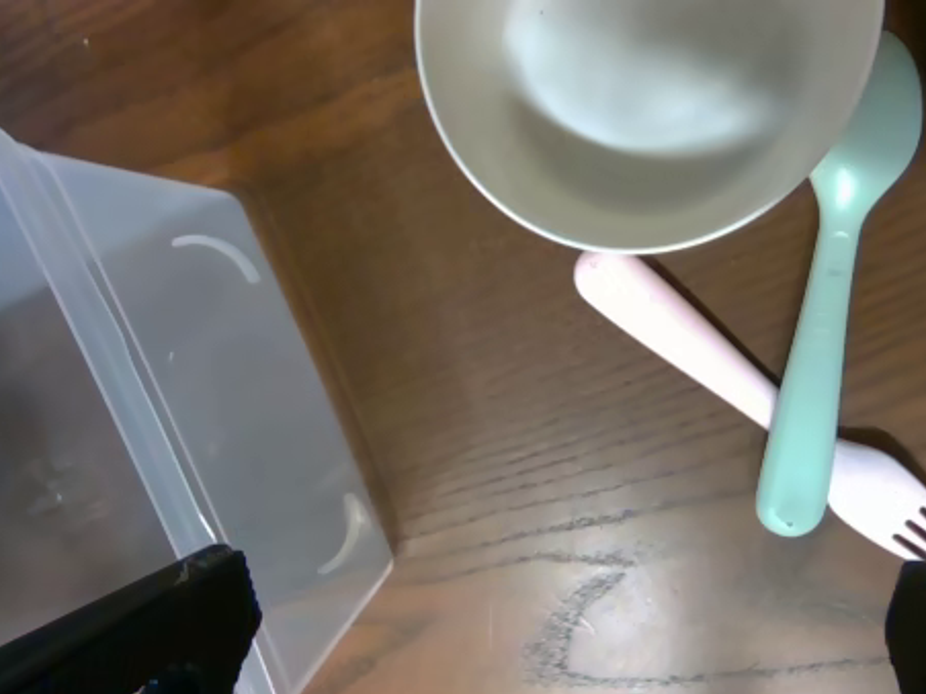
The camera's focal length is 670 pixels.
<question>Placing cropped thumbnails of the mint spoon near (828, 308) and the pale fork near (675, 336) side by side in their original left-to-right order, which would be at the right end, the mint spoon near (828, 308) or the pale fork near (675, 336)?
A. the pale fork
B. the mint spoon</question>
<answer>B. the mint spoon</answer>
<question>If this photo were rotated 360 degrees, which side would the pale fork near (675, 336) be on, right or left?
A. right
B. left</question>
<answer>A. right</answer>
